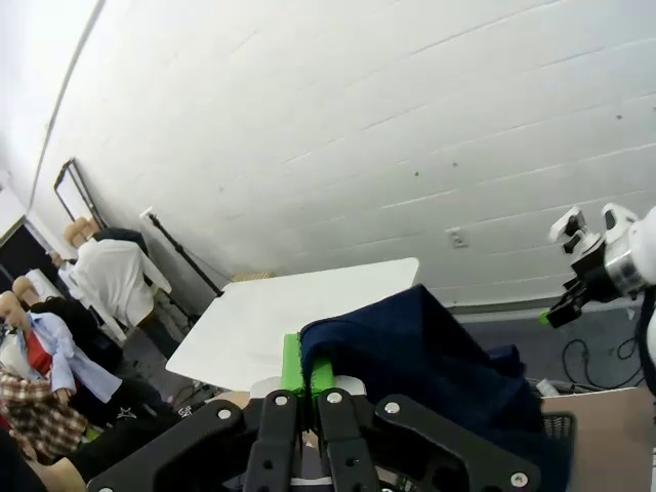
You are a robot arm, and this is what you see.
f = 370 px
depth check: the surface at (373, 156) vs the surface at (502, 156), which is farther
The surface at (373, 156) is more distant.

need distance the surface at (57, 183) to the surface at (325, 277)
Roughly 339 cm in a straight line.

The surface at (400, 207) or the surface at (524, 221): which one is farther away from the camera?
Looks like the surface at (400, 207).

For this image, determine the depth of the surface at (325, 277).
Roughly 147 cm from the viewpoint.

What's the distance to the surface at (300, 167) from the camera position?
The depth is 181 cm.

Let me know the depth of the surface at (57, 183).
315 cm from the camera.

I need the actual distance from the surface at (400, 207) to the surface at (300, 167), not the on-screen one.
About 52 cm apart.

